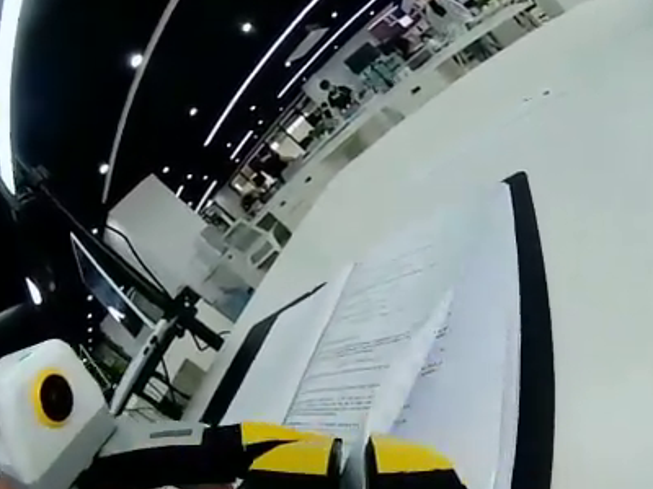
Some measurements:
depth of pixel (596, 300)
About 0.122 m.
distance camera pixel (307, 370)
About 0.281 m.
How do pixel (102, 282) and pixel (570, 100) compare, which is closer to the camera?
Pixel (570, 100).
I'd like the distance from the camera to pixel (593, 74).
About 0.269 m.
